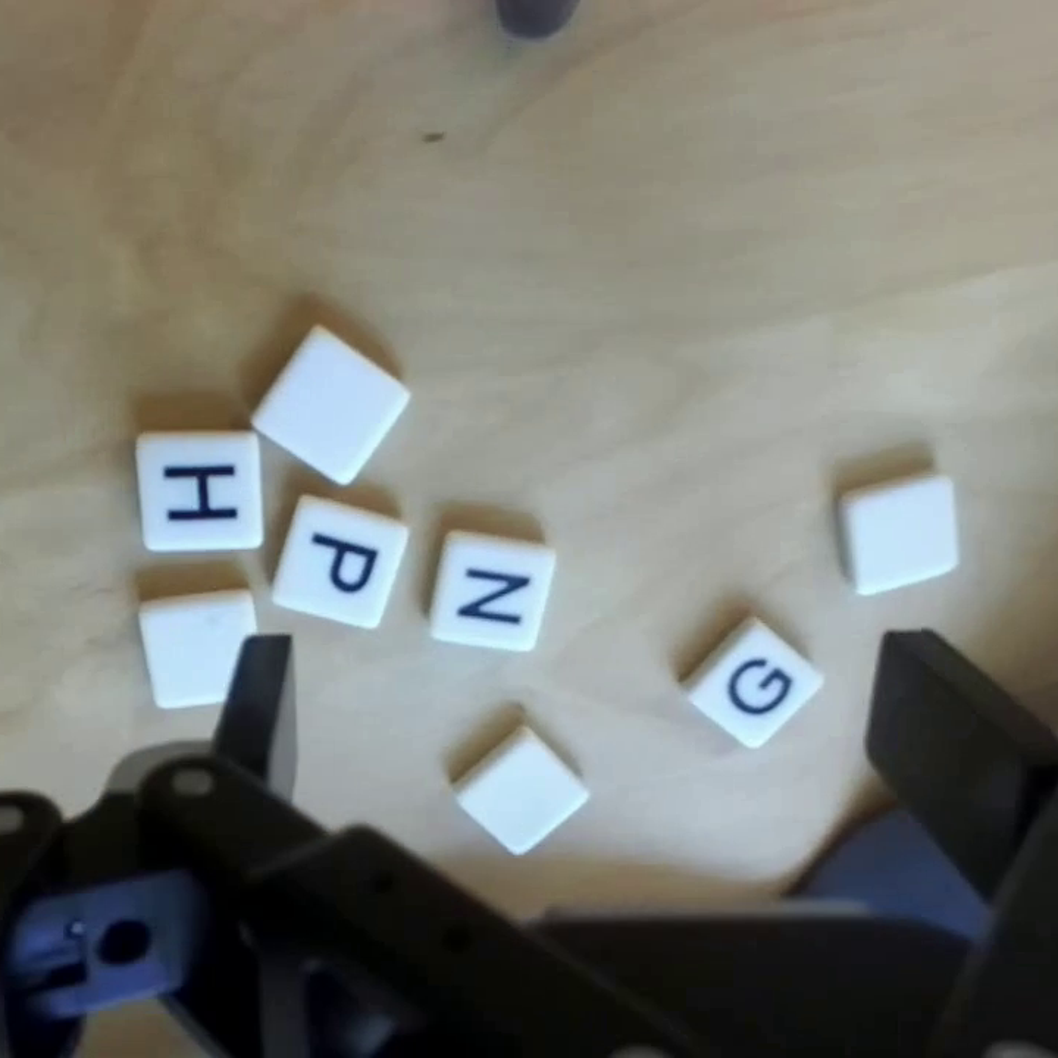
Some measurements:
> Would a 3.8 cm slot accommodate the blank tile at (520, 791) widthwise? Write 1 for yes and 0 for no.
1
